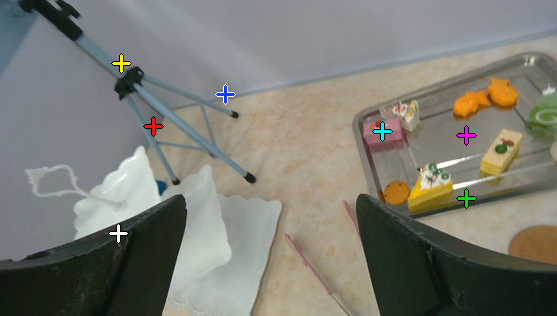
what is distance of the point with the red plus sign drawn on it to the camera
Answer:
About 102.1 cm.
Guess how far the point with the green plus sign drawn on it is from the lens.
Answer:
43.7 cm.
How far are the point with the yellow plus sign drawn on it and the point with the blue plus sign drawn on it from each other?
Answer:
It's about 33.7 cm.
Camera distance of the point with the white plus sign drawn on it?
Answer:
Maybe 9.1 cm.
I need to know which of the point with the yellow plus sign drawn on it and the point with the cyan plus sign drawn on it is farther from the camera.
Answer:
The farther one is the point with the yellow plus sign drawn on it.
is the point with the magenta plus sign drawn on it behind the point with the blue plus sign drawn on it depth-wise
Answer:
No.
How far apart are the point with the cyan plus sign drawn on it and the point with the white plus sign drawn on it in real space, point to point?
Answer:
50.3 cm or so.
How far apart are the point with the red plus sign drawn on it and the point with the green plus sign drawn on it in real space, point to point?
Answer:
Best guess: 96.2 cm.
